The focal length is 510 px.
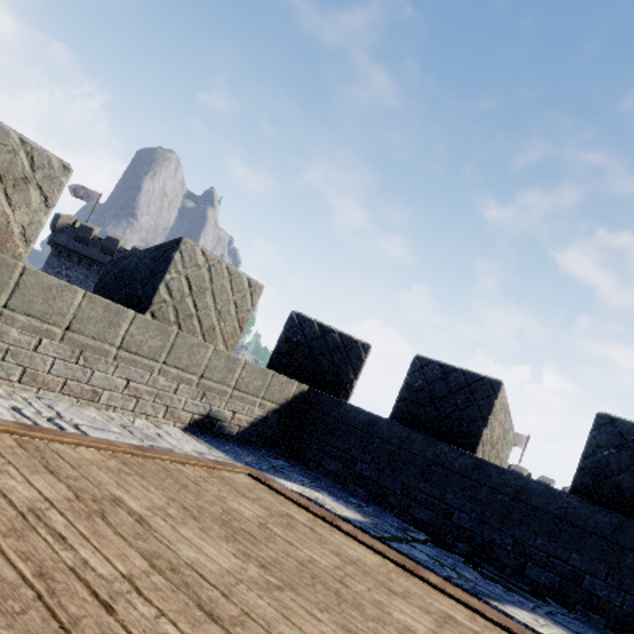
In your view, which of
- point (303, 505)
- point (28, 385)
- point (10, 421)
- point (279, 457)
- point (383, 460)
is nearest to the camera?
point (10, 421)

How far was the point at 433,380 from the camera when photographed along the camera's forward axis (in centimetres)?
662

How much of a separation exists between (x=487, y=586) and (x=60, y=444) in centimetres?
354

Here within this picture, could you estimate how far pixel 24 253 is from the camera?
501 cm

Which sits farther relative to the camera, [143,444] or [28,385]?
[28,385]

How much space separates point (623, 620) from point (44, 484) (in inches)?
191

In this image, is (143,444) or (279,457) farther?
(279,457)

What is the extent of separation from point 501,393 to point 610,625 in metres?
2.68

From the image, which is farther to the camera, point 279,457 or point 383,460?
point 279,457

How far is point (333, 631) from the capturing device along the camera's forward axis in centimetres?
227

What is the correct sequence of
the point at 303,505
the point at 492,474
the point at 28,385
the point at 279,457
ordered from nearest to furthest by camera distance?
1. the point at 303,505
2. the point at 28,385
3. the point at 492,474
4. the point at 279,457

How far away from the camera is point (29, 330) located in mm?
4878

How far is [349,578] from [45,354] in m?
3.48

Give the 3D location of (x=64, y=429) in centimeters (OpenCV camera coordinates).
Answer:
(-184, 88, 412)

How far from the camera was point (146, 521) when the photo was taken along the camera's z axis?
9.31ft

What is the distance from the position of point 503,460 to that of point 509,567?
6.13 feet

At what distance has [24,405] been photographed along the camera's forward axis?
14.4ft

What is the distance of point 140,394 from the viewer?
573cm

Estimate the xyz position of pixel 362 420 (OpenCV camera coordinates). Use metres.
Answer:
(0.65, 1.41, 6.74)

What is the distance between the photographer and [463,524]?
5418 mm

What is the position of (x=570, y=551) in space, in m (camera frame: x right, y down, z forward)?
(2.55, 2.37, 4.66)

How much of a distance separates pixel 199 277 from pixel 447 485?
12.4 ft

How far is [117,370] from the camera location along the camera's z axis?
5.51 m
